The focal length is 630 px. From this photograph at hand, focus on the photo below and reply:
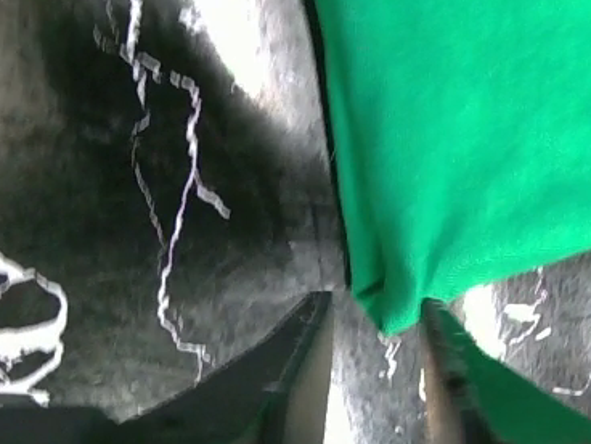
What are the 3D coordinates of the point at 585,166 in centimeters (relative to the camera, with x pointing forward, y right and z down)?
(16.0, 7.8, -1.5)

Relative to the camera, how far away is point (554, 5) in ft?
0.462

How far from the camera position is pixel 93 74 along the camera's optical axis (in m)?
0.131

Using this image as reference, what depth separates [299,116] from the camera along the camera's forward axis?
147 millimetres

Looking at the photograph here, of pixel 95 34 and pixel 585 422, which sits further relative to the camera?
pixel 95 34

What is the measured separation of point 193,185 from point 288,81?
32mm

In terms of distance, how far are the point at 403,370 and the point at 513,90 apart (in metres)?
0.092

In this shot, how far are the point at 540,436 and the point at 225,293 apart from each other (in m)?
0.104

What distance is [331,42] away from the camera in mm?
135

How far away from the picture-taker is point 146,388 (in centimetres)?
16.5

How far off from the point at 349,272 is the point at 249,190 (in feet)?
0.124

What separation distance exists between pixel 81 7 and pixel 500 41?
0.290ft

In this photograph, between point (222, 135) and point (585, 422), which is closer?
point (585, 422)

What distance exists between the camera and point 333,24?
131 mm

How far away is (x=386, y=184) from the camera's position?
0.477 feet

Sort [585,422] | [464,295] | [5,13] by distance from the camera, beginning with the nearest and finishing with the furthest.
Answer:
[585,422], [5,13], [464,295]

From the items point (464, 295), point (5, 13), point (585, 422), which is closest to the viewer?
point (585, 422)

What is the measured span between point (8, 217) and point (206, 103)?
47mm

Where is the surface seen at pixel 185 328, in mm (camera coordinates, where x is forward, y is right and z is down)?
(161, -27, 27)

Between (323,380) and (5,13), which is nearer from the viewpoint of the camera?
(5,13)

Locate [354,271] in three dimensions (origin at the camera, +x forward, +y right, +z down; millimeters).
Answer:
(164, 16, 13)

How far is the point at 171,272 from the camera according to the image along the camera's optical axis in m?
0.154

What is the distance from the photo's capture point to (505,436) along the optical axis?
66 mm
